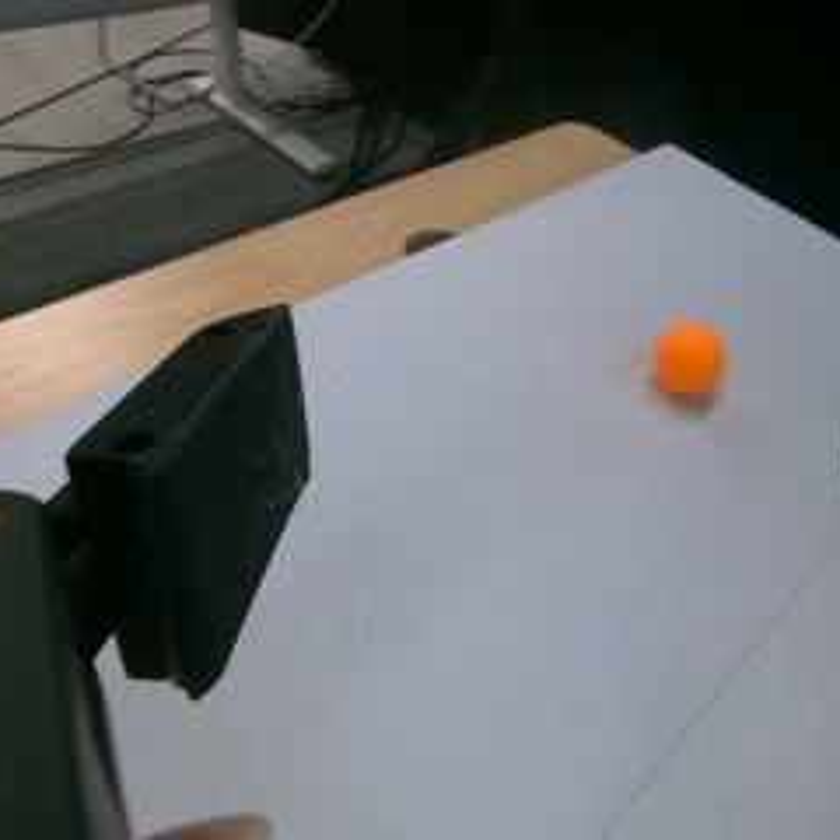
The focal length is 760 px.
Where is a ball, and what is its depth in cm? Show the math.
Position in the image: (691, 358)
Edge pixels: (689, 323), (689, 400)
Apparent size = 400 - 323 = 77 px
Physical size: about 4.2 cm
Distance from the camera = focal length * physical size / apparent size = 760 * 4.2 / 77 = 41.5 cm
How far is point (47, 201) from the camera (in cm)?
160.0
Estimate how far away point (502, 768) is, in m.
0.276
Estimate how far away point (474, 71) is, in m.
1.736
